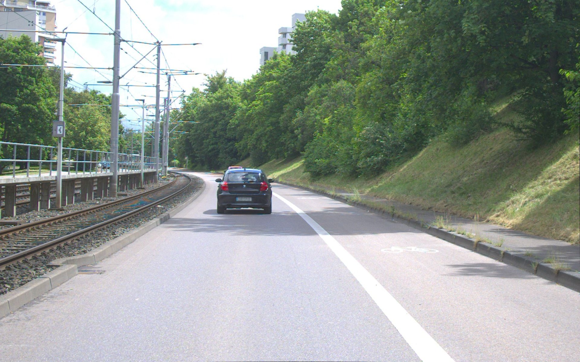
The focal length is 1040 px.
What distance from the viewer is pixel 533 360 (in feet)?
26.8

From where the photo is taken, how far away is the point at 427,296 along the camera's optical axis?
40.0 feet

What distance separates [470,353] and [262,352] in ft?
5.63

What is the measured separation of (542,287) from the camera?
13.2 meters

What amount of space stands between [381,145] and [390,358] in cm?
4525

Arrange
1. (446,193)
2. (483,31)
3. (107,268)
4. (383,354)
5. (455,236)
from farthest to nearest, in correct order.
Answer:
(446,193) → (483,31) → (455,236) → (107,268) → (383,354)

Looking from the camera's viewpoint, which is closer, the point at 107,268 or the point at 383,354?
the point at 383,354

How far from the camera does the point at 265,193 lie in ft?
103

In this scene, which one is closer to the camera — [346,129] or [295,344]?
[295,344]

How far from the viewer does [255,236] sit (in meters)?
22.2

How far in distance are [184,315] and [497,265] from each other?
7.04m

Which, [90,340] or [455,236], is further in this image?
[455,236]

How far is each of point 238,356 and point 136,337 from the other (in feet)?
4.02

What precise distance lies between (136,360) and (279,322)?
2.36m

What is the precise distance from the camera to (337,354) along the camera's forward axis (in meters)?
8.42

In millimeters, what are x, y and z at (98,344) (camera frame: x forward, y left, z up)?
(8917, 1636, -1432)

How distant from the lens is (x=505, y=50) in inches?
1281

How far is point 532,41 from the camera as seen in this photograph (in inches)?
1095

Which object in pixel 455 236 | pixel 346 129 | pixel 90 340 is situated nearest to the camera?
pixel 90 340

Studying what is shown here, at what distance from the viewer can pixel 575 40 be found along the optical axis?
27.6 m

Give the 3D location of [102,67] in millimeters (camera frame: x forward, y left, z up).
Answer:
(47668, 8535, 5025)

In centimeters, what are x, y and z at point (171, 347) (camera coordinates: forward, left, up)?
(871, 98, -143)

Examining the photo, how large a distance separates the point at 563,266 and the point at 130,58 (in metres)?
36.6
